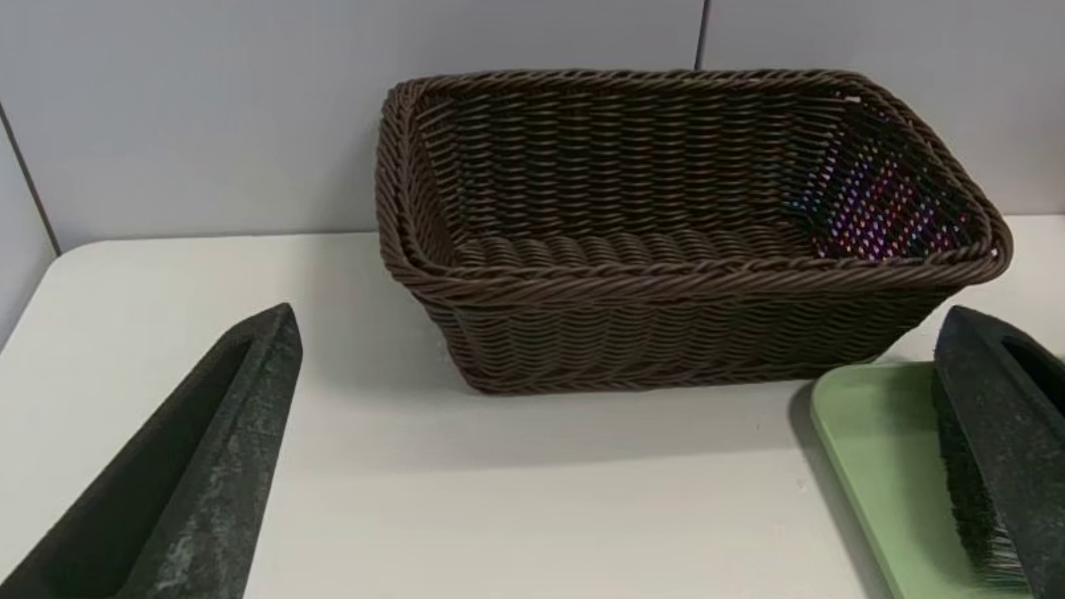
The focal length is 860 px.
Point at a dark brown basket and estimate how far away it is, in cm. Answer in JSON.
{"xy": [688, 227], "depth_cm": 55.6}
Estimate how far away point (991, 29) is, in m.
0.513
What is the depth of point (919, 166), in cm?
46.2
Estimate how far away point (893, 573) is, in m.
0.358
